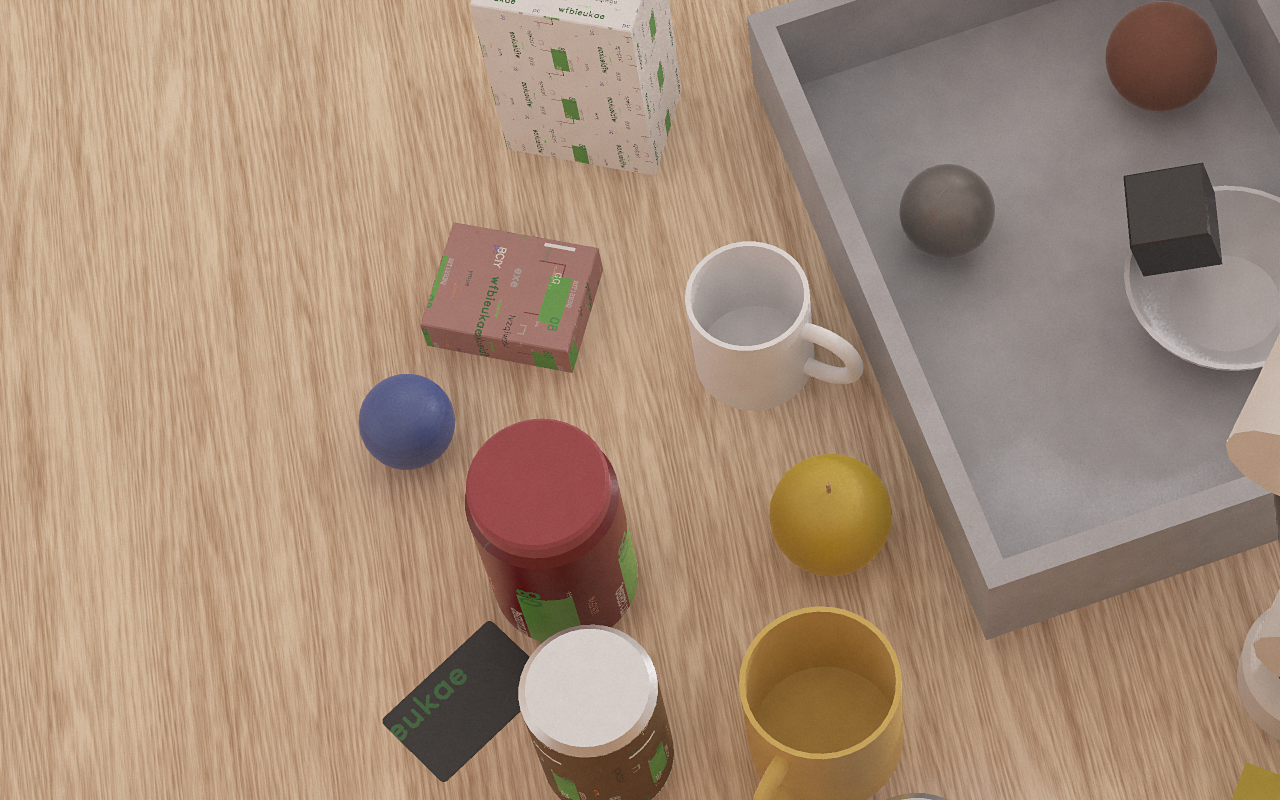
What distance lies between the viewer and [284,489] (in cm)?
163.3

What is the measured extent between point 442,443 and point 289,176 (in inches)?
9.31

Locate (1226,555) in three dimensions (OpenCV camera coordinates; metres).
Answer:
(0.332, 0.088, 1.555)

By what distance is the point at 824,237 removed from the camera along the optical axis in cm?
164.9

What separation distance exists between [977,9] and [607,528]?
455mm

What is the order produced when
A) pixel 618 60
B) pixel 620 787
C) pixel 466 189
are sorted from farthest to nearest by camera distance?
pixel 466 189
pixel 618 60
pixel 620 787

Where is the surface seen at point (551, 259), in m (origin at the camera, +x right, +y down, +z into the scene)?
(-0.053, -0.085, 1.653)

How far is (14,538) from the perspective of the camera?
1635 mm

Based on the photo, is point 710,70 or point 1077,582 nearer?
point 1077,582

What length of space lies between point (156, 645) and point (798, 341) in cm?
41.2

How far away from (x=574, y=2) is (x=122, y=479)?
0.394m

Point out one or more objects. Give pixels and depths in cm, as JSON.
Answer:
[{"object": "bowl", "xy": [1222, 296], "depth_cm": 162.4}, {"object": "ball", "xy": [1161, 56], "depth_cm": 163.5}]

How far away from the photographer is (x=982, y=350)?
1.627m

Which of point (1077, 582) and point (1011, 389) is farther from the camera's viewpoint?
point (1011, 389)

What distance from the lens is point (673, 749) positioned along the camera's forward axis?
1.530 metres

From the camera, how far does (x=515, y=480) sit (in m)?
1.470

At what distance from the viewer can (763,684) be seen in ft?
4.997

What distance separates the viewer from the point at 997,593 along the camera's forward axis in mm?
1492
